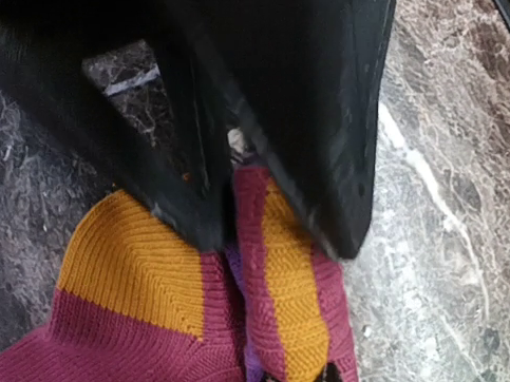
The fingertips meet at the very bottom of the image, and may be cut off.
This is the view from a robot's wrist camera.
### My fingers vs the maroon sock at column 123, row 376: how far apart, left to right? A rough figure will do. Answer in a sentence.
Seen from the wrist camera, the maroon sock at column 123, row 376 is offset from the fingertips by 2 in to the left.

